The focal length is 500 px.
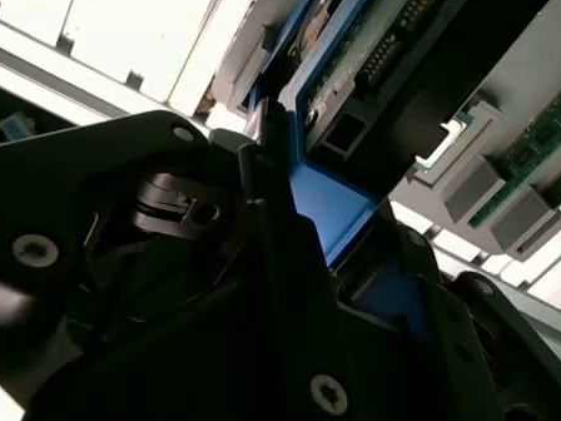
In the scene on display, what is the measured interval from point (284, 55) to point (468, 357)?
6.19 inches

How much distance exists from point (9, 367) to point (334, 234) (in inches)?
3.36

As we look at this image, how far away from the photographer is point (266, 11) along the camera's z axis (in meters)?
0.239

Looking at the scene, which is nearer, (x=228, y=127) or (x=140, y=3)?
(x=140, y=3)

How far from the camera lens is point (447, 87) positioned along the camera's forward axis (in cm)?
11.2

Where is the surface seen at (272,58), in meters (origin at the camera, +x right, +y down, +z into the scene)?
(-0.004, -0.069, 0.223)

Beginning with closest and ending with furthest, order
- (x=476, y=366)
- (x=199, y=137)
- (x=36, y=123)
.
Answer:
(x=476, y=366) → (x=199, y=137) → (x=36, y=123)

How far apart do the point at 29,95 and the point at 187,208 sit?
20.8 centimetres

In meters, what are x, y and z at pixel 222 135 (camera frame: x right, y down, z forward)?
(-0.015, -0.019, 0.128)

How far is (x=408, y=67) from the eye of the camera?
0.112 meters

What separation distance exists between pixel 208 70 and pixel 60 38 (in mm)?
79

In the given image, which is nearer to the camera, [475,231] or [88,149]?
[88,149]

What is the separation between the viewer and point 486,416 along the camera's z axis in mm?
76

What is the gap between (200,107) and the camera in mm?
272

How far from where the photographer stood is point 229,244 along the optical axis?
103mm

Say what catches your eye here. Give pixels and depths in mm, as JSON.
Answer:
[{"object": "blue carrier", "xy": [332, 211], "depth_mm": 128}]

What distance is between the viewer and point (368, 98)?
119 mm

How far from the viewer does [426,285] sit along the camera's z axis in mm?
104
